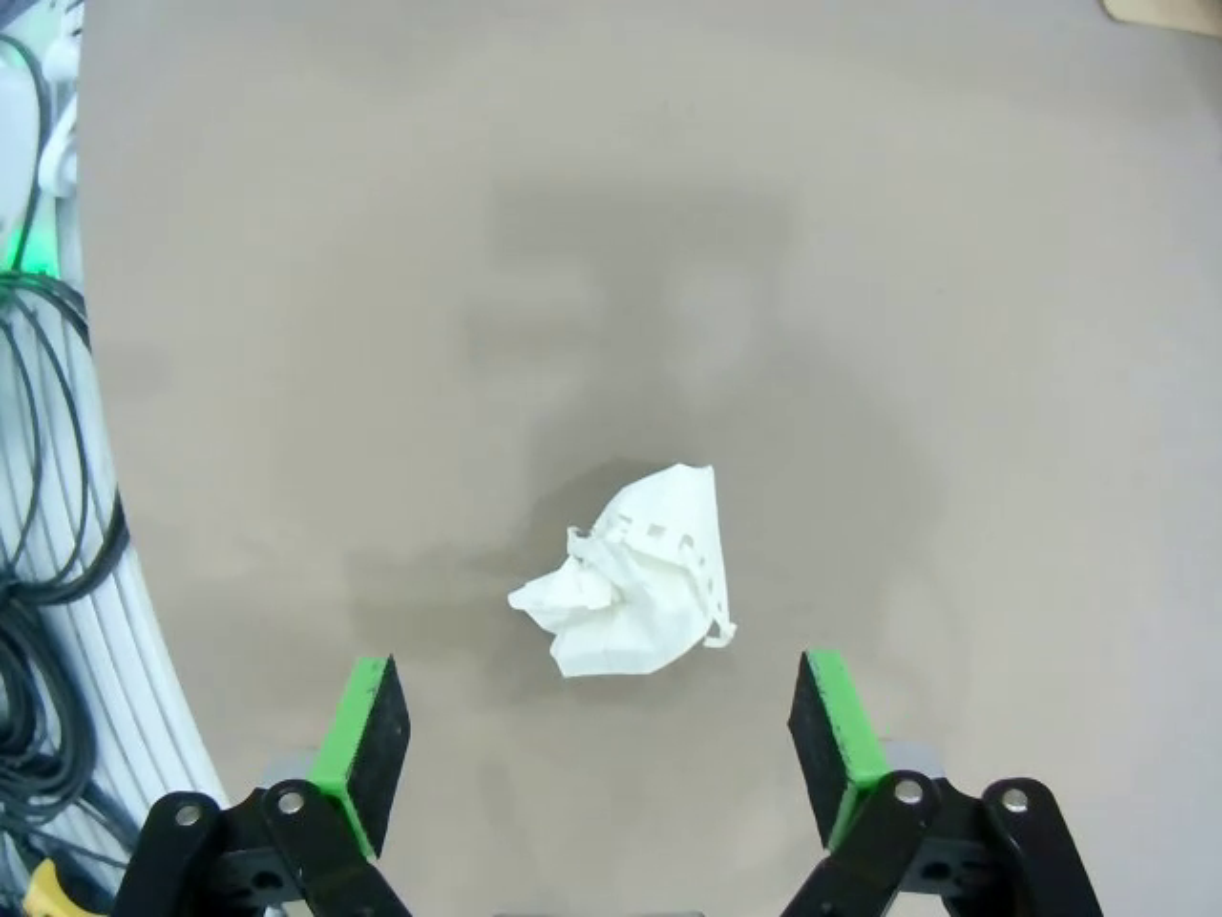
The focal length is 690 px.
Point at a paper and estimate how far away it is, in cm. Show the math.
Location: (634, 597)
Opposite edges: (532, 615), (721, 548)
Size in pixels = sqrt((721 - 532)**2 + (615 - 548)**2) = 201 px
Actual size ~ 5.3 cm
Distance from the camera = focal length * actual size / size in pixels = 690 * 5.3 / 201 = 18.2 cm
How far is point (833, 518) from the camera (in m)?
0.18
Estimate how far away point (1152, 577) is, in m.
0.18
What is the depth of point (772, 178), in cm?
17.1
